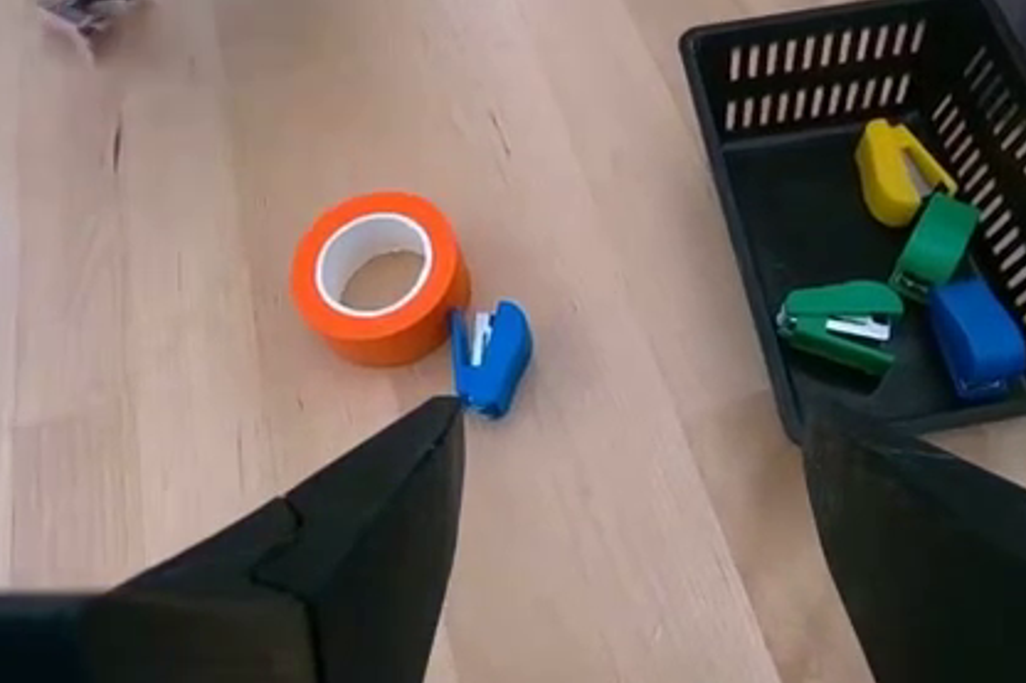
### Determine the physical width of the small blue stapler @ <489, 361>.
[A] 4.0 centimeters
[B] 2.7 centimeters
[B] 2.7 centimeters

